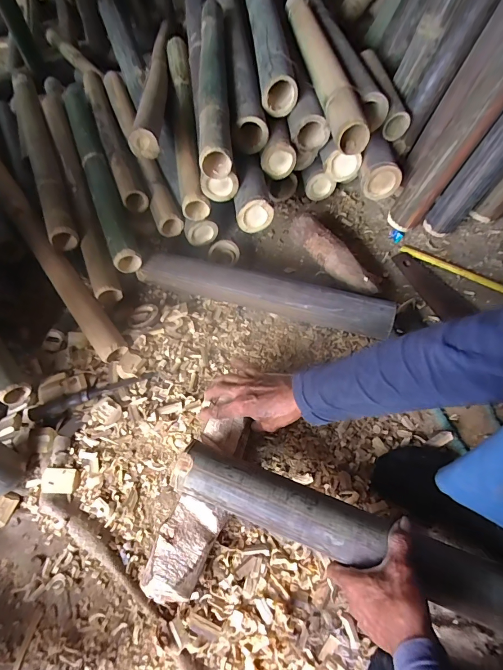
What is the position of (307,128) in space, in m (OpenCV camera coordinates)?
(0.110, -0.407, 0.769)

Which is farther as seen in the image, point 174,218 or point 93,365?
point 174,218

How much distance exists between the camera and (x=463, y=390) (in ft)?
1.287

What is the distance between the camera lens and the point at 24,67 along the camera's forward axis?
1314 millimetres

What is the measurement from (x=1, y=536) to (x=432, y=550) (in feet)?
2.089

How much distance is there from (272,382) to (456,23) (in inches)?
33.47

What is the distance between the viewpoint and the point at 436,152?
0.766 meters

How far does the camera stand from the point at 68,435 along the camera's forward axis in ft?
2.006

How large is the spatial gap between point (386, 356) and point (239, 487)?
0.248 m

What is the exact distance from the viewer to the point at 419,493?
1.778 feet

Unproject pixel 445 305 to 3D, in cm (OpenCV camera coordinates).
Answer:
(38.1, -5.3, 74.3)

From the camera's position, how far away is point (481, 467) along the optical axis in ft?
1.178

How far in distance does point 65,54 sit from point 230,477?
4.776ft

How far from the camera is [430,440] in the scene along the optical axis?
0.586 meters

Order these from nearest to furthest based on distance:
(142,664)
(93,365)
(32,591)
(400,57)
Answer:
(142,664) → (32,591) → (93,365) → (400,57)

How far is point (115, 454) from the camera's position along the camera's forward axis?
0.602 meters

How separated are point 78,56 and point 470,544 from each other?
163.0cm

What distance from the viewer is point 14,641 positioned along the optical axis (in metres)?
0.460

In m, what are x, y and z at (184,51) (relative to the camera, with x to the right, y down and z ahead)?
(-0.182, -0.750, 1.031)

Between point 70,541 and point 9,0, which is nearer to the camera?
point 70,541

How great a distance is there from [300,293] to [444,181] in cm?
39.9

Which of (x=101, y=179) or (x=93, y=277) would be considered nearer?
(x=93, y=277)

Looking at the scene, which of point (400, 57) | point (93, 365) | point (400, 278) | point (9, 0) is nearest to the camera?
point (93, 365)
